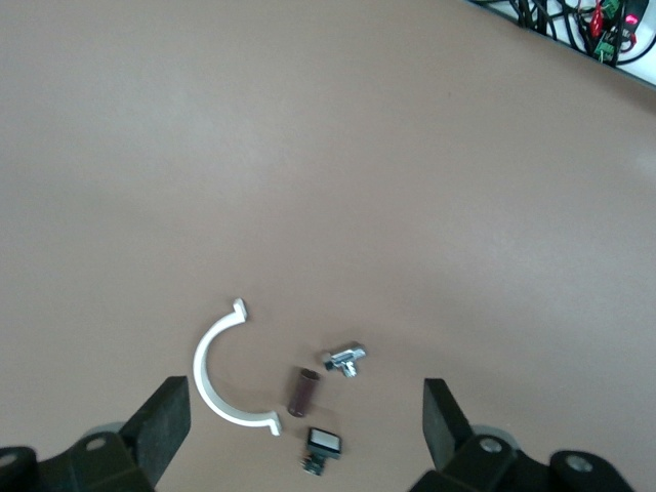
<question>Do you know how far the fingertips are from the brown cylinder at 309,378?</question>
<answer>40.5 cm</answer>
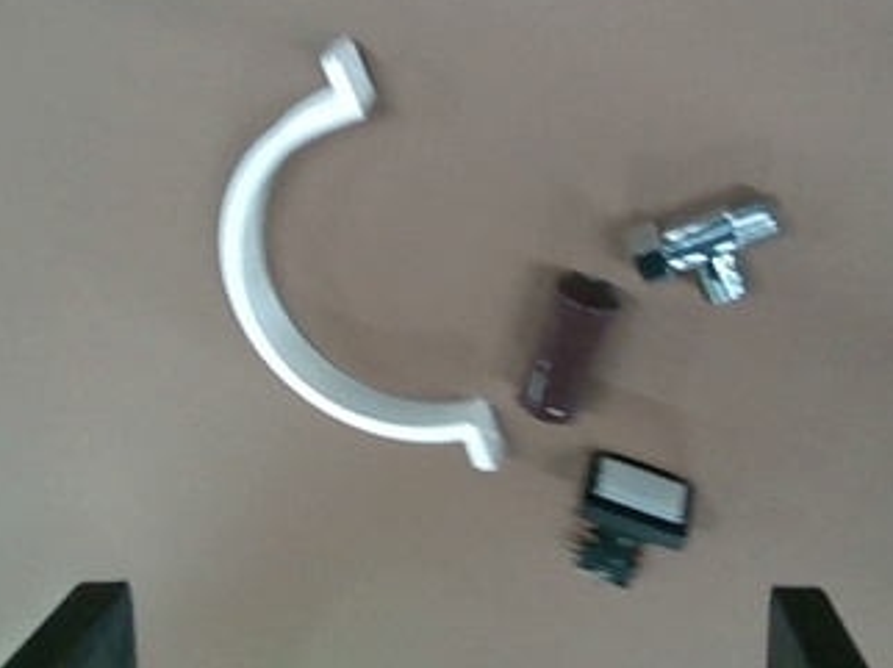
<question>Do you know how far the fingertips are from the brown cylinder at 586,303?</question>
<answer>29.1 cm</answer>
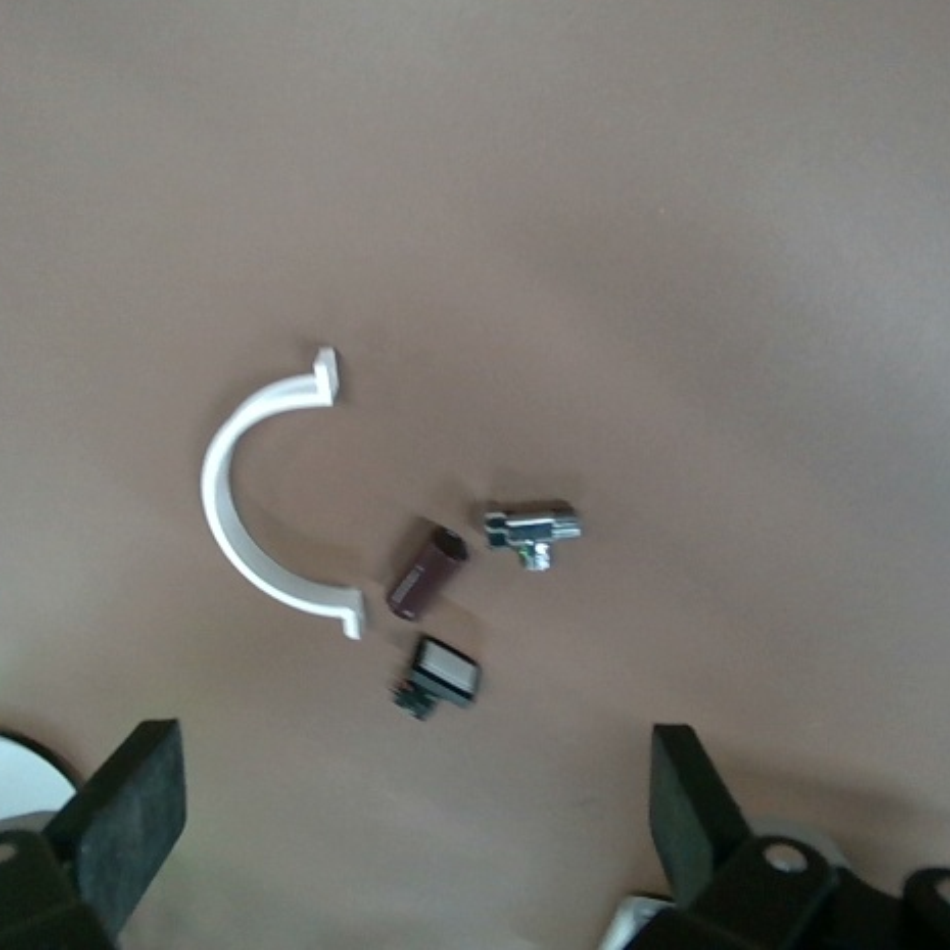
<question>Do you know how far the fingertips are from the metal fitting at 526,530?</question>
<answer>33.9 cm</answer>
